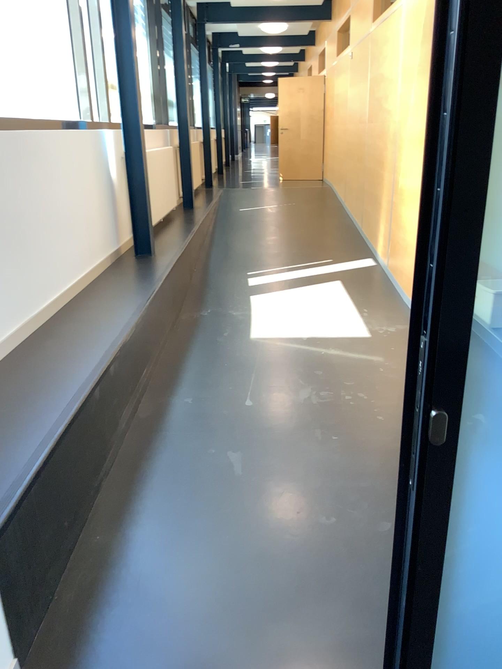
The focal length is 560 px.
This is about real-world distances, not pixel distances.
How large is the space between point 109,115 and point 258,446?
10.2 ft

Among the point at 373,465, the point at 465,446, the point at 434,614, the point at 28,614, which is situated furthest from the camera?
the point at 373,465

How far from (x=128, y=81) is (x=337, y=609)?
13.7 feet

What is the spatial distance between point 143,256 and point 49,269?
1608 millimetres

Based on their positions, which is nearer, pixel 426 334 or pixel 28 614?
pixel 426 334

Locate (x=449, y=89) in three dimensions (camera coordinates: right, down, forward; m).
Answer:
(0.31, -0.37, 0.85)

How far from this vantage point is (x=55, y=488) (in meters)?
1.93

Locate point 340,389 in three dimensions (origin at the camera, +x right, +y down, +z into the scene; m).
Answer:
(0.55, 0.38, 3.40)

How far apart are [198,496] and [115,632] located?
72 cm

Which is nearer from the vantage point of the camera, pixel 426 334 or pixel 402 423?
pixel 426 334

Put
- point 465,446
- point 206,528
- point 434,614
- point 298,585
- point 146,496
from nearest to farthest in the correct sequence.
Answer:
point 465,446, point 434,614, point 298,585, point 206,528, point 146,496

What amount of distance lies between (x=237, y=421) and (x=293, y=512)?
83cm

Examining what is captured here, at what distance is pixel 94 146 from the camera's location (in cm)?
423

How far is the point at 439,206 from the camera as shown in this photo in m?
0.91

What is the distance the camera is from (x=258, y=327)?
14.6ft

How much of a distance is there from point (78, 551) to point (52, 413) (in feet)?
1.76

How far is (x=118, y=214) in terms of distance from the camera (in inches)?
186

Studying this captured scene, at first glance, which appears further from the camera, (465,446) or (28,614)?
(28,614)

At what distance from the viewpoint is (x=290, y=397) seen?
3.32 meters

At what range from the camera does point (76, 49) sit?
13.4 feet

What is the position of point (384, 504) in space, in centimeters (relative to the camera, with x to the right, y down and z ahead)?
(57, 75, 236)

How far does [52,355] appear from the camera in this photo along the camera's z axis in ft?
8.91

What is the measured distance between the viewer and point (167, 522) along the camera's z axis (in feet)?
7.47
